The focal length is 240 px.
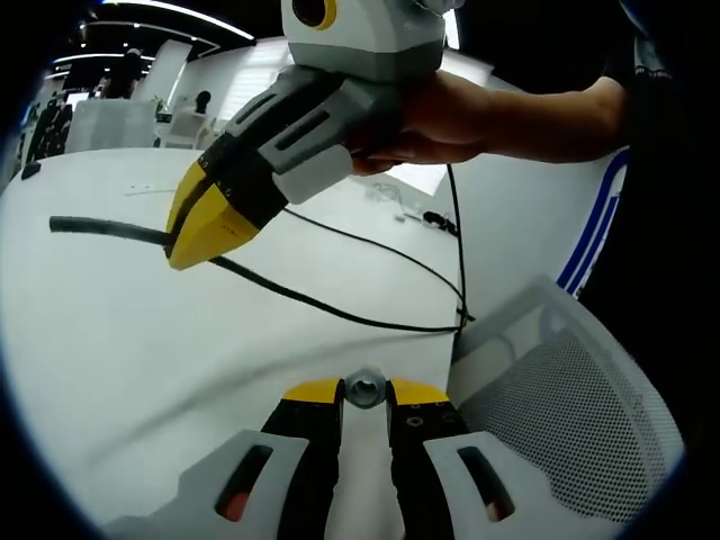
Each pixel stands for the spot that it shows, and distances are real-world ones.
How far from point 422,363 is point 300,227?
35.0 centimetres

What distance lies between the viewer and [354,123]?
3.32 inches

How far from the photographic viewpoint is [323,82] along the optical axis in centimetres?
9.5

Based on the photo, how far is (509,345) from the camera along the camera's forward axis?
269mm

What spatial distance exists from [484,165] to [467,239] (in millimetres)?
779

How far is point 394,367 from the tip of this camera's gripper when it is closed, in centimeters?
12.7

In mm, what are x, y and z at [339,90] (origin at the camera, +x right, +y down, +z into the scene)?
(-12, -86, 88)

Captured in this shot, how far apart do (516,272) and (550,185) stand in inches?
39.11

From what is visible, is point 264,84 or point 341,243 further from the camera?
point 264,84

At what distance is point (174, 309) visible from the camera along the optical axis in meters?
0.161

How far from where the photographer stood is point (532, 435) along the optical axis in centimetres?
13.7

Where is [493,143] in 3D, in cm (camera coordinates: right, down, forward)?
(9.5, -9.5, 13.8)

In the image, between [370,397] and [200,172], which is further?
[370,397]

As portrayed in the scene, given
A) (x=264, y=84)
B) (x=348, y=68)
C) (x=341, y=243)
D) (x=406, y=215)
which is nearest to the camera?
(x=348, y=68)

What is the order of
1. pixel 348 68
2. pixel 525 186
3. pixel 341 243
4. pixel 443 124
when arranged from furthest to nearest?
pixel 525 186
pixel 341 243
pixel 443 124
pixel 348 68

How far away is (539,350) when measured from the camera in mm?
221

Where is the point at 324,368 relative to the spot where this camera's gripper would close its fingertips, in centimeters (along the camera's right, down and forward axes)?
(-3.8, 2.5, 7.9)

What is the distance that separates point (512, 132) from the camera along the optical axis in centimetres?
12.4

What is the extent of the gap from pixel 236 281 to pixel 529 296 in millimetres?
379

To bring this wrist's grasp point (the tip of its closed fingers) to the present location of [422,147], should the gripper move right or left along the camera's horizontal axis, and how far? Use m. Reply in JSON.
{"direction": "right", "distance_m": 0.035}

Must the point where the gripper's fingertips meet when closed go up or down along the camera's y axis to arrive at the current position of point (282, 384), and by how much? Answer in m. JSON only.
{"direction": "down", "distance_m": 0.027}

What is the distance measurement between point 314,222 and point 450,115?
44.6 cm

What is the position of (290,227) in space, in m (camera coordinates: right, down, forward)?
(-0.143, -0.088, 0.443)

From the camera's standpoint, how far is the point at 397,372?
0.227 metres

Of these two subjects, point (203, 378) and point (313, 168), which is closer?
point (313, 168)

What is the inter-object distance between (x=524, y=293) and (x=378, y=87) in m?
0.324

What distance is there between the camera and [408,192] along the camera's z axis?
94.31 inches
